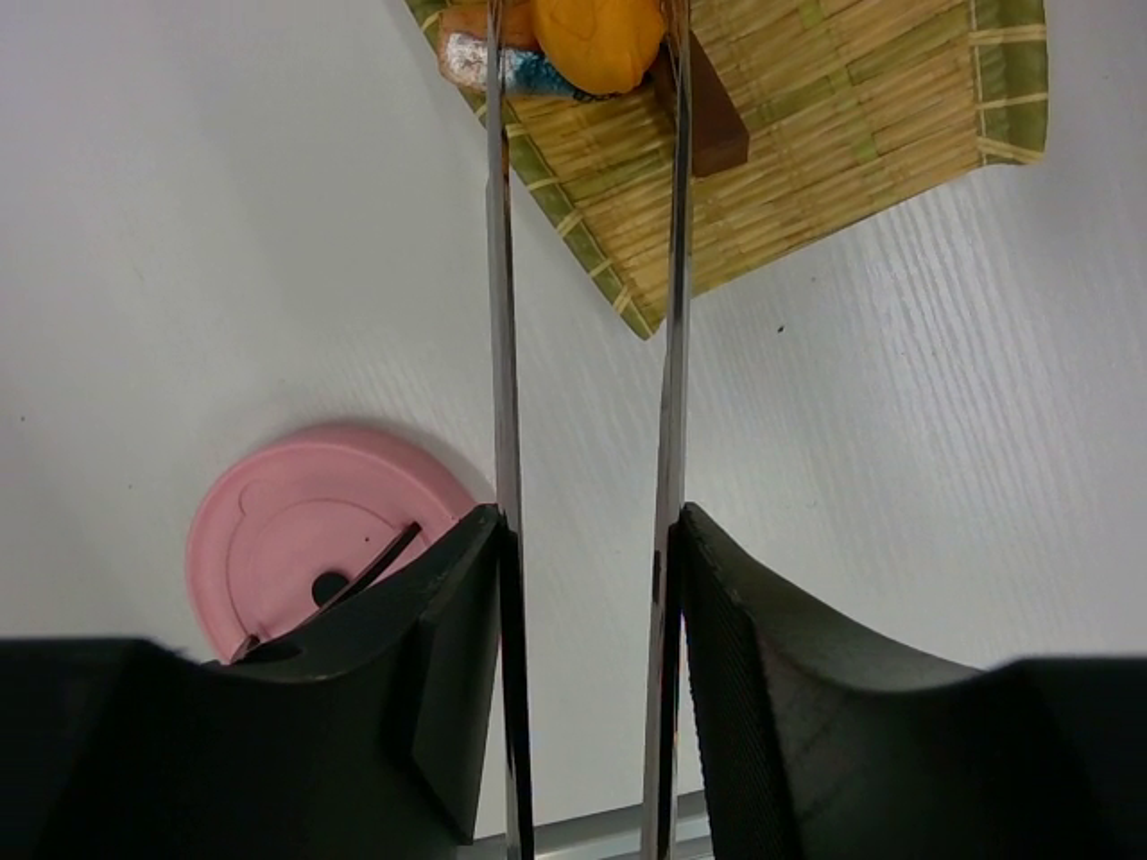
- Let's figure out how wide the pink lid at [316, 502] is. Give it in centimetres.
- approx. 5.6 cm
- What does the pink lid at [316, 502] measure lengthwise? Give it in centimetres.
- approx. 11.0 cm
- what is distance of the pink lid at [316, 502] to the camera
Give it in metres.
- approx. 0.260 m
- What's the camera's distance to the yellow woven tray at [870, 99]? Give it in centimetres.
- approx. 20.2 cm
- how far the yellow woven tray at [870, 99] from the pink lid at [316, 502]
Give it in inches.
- approx. 9.0 in
